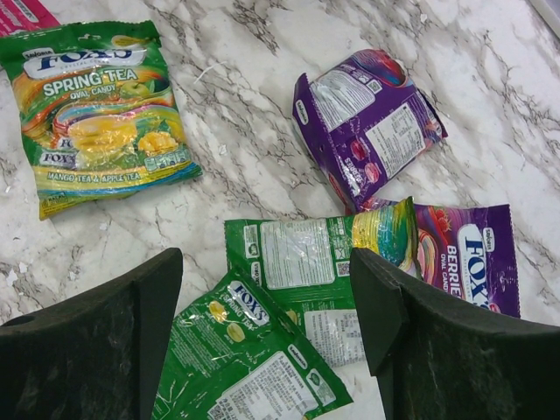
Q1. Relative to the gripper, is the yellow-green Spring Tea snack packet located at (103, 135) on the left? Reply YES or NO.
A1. YES

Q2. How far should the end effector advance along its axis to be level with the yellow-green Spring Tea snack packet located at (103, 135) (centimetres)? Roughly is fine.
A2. Approx. 14 cm.

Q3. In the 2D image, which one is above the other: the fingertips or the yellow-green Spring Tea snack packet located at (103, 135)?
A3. The yellow-green Spring Tea snack packet located at (103, 135).

